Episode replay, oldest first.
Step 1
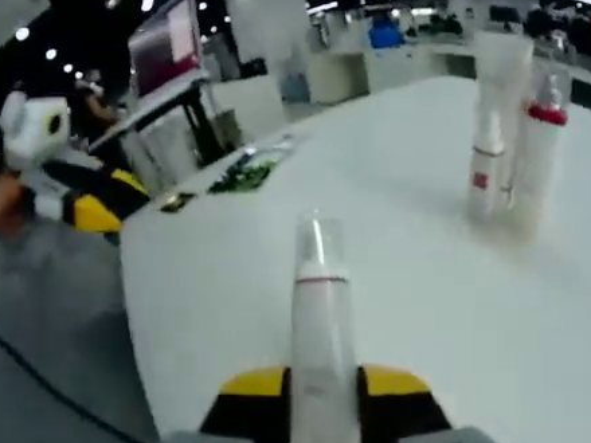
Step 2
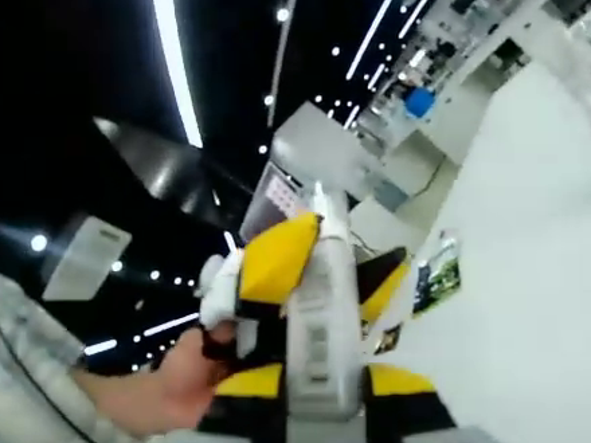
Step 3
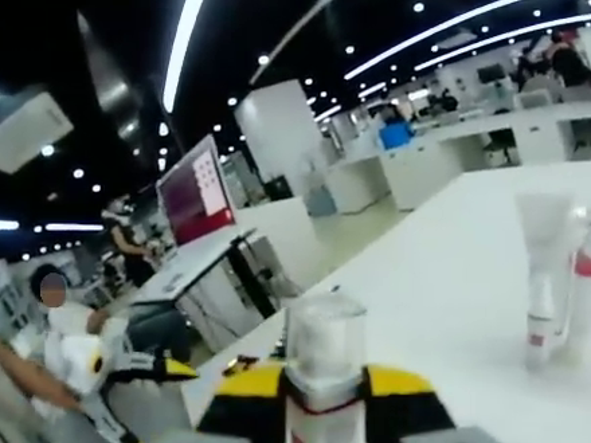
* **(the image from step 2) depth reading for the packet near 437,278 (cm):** 44.9
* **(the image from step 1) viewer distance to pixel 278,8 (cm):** 362.0
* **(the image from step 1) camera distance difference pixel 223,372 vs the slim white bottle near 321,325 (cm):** 8.3
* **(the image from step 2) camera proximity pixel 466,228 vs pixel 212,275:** pixel 212,275
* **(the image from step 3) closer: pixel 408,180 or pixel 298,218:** pixel 298,218
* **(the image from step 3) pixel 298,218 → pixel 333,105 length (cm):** 380.6
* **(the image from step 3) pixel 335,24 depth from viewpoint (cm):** 338.8
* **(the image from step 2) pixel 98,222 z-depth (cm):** 208.7
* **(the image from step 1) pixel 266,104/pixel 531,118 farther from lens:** pixel 266,104
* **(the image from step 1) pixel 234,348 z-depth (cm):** 21.0
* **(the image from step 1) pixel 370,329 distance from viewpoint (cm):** 19.0
